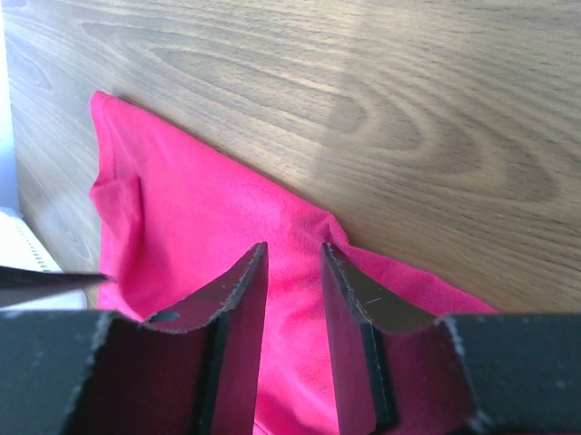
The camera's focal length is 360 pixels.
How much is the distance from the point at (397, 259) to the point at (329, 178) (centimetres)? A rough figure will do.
The distance is about 4 cm.
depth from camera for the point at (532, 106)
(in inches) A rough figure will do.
Roughly 4 in.
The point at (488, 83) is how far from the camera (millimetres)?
104 mm or so.
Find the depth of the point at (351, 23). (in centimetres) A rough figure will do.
13 cm, roughly.
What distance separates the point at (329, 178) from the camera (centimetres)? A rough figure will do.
Close to 15 cm.
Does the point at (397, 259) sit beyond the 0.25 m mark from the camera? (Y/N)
N
